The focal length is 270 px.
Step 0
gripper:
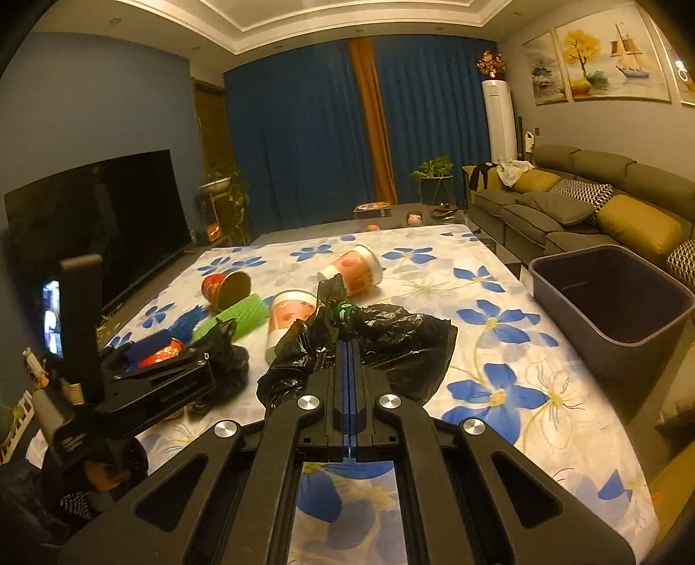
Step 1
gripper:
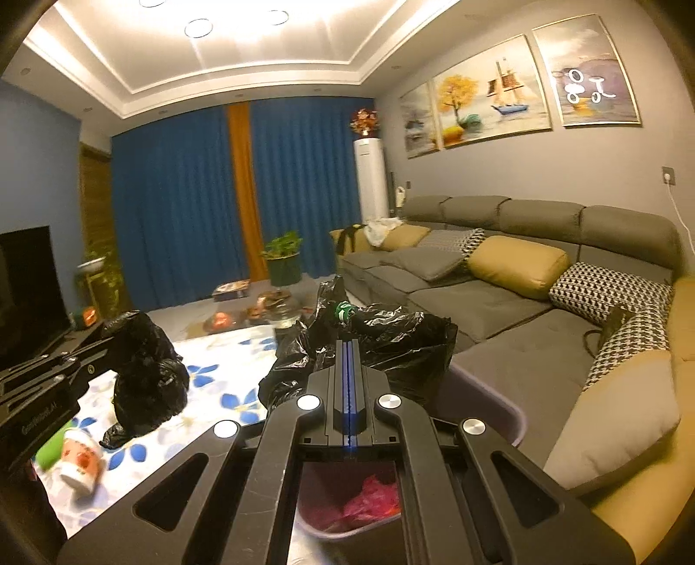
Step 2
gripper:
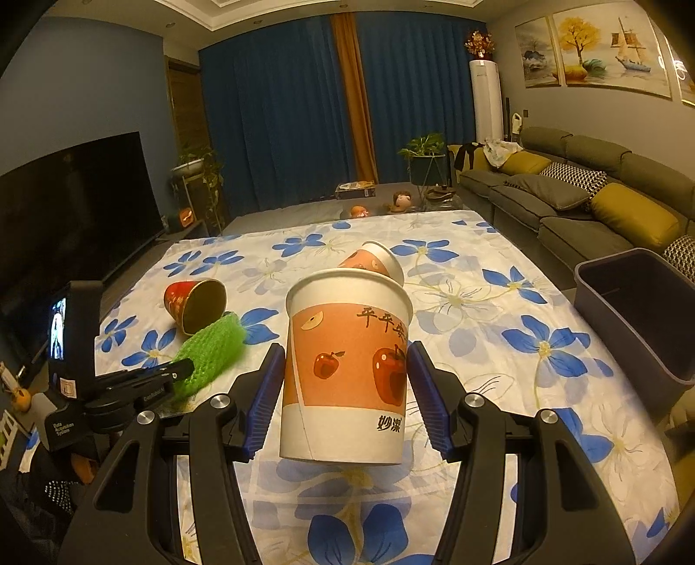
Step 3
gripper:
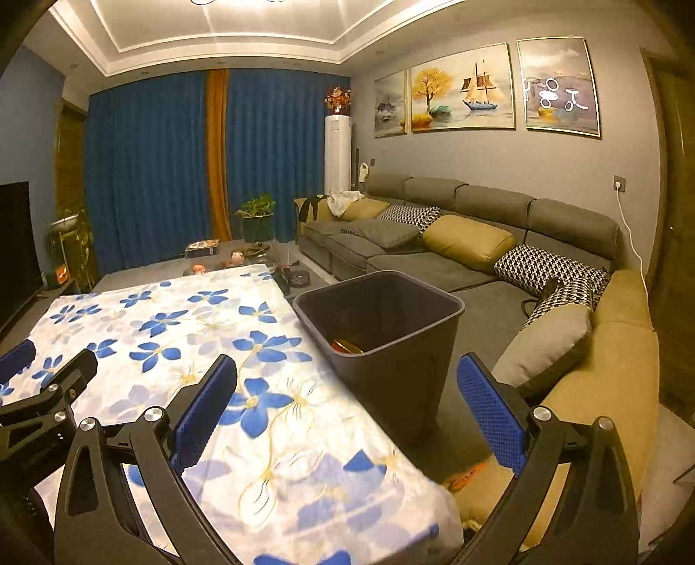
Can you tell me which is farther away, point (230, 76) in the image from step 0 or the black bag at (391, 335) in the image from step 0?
point (230, 76) in the image from step 0
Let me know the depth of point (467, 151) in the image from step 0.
About 282.2 centimetres from the camera.
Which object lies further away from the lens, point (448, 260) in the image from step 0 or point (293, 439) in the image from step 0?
Point (448, 260) in the image from step 0 is deeper.
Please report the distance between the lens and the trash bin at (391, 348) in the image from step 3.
Maybe 32.2 centimetres.
